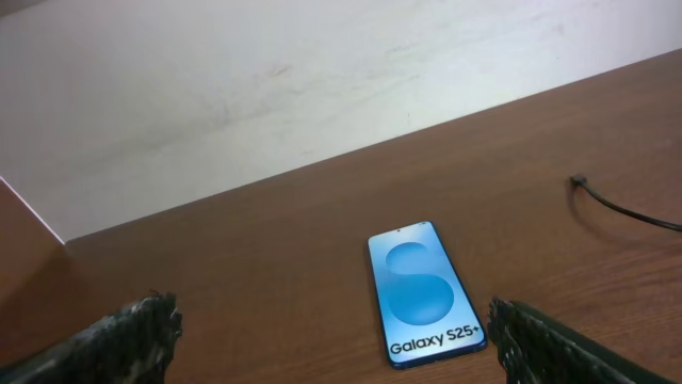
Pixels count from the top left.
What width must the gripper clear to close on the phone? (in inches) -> 3.0 in.
